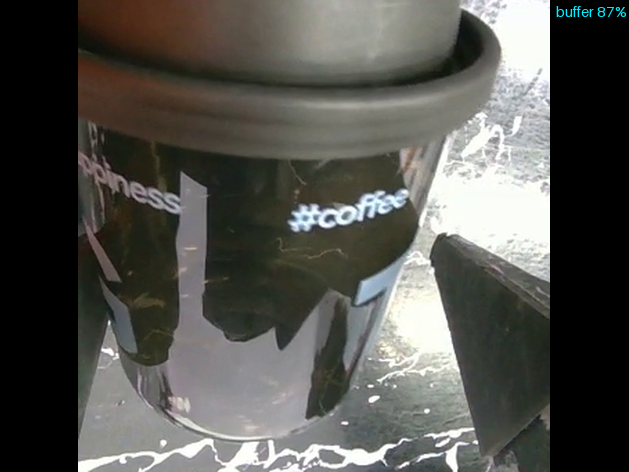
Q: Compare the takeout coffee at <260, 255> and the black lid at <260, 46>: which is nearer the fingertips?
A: The takeout coffee, it's closer.
